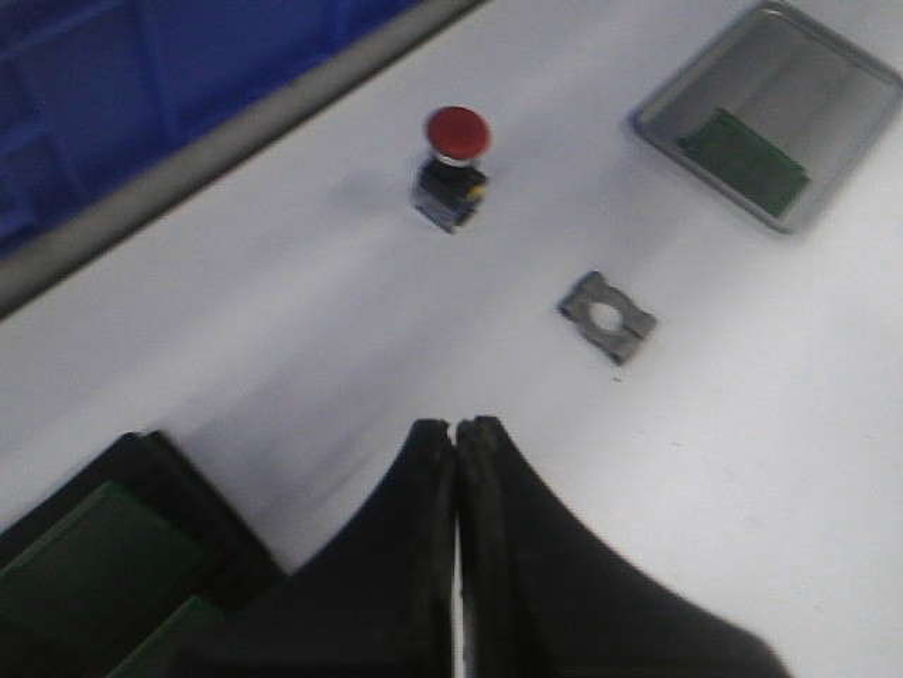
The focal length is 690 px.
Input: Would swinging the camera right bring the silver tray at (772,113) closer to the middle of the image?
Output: yes
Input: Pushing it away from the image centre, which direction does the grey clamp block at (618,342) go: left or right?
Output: right
